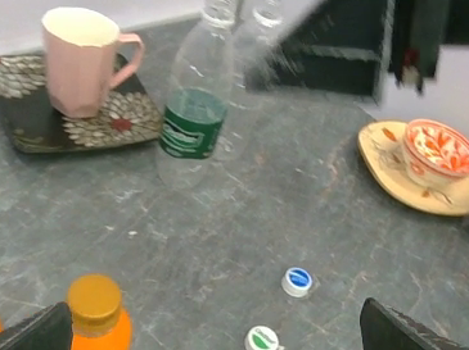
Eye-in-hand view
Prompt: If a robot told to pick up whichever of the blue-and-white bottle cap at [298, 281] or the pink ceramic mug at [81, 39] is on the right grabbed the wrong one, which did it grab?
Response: the pink ceramic mug

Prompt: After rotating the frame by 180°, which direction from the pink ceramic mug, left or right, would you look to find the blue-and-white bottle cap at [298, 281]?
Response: left

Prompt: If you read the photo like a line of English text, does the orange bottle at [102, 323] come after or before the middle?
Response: before

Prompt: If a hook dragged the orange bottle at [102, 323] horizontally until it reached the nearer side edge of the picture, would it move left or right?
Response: left

